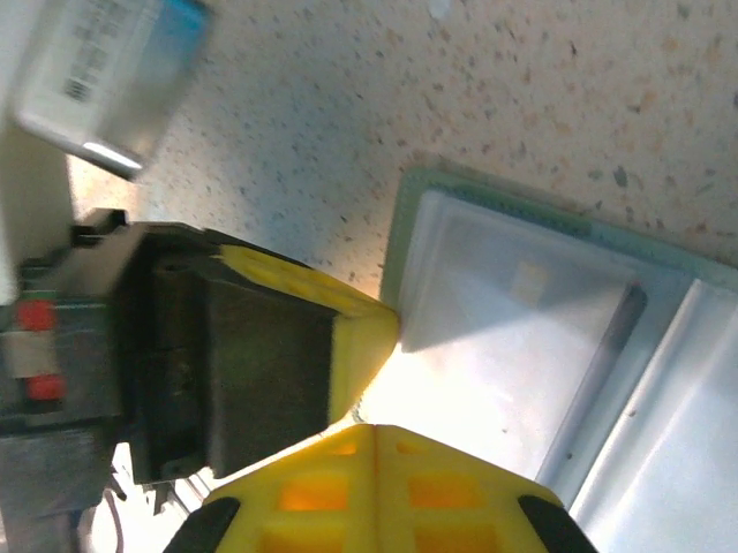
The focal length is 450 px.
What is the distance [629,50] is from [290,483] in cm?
11.8

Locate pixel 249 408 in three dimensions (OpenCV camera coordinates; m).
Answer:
(-0.032, 0.034, 0.120)

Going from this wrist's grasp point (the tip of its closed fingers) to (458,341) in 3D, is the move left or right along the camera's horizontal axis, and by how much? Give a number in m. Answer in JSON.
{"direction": "right", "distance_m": 0.026}

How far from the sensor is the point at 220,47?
0.651ft

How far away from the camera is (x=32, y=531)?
87mm

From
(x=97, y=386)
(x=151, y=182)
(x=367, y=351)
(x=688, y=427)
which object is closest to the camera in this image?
(x=97, y=386)

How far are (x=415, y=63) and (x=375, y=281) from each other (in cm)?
7.4

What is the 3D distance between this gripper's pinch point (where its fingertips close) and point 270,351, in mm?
40

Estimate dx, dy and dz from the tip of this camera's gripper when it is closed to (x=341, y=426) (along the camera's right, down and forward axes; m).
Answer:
(-0.013, 0.026, 0.093)

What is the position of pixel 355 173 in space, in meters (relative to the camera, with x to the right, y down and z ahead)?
(-0.005, -0.039, 0.164)

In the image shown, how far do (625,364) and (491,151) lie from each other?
0.222 ft

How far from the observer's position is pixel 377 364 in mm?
144

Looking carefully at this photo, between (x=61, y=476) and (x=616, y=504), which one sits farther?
(x=616, y=504)

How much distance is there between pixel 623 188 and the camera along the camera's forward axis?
111 mm

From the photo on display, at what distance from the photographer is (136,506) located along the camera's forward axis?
14.84 inches

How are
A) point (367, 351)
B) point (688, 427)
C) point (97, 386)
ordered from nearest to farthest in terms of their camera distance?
point (97, 386), point (688, 427), point (367, 351)

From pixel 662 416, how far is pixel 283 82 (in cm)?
16.9

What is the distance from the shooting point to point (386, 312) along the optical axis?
0.15m

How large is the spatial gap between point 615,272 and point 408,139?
0.07 meters

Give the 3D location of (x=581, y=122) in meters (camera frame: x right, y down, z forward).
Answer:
(0.054, -0.040, 0.114)

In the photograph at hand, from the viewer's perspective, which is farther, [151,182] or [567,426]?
[151,182]

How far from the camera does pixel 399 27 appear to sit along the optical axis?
0.14 m

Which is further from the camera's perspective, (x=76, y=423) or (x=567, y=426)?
(x=567, y=426)

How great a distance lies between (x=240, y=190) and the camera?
0.21 m

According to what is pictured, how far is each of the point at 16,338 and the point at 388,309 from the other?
98mm

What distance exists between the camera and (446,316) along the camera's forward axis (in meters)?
0.14

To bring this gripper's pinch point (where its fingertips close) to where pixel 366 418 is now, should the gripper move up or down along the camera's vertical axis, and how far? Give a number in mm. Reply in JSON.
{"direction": "down", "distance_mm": 19}
